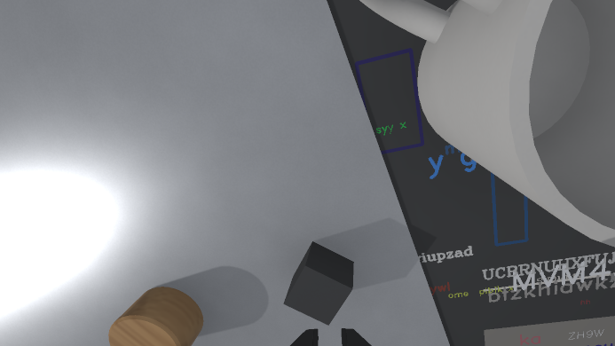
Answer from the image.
**Question:** How far forward along the tool axis does the cylinder sit relative to the gripper's fingertips?
(A) 6.2 centimeters (B) 4.4 centimeters
**Answer:** B

**Question:** How far ahead along the tool axis is the mug from the TCP?
(A) 2.0 centimeters (B) 3.8 centimeters
**Answer:** B

**Question:** Relative to the TCP, is pixel [565, 159] off to the right?
(A) Yes (B) No
**Answer:** A

**Question:** how much do we shift the wrist sideways to center the fingers on the cylinder
(A) 8.6 centimeters left (B) 8.6 centimeters right
**Answer:** A

